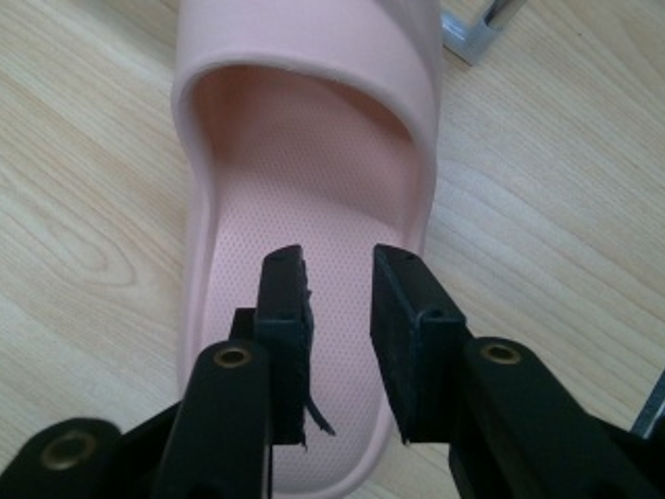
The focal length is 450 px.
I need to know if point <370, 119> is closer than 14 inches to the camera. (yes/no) Yes
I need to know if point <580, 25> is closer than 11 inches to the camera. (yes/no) Yes
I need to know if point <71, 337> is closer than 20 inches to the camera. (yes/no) Yes
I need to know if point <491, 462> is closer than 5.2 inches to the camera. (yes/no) Yes
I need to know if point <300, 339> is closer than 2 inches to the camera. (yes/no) No
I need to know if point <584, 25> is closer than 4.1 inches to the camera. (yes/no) No
